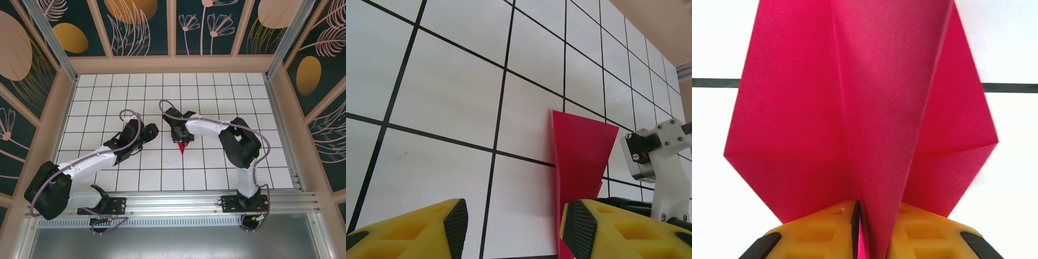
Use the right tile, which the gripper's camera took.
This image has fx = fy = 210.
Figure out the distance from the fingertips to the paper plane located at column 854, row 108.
1.9 in
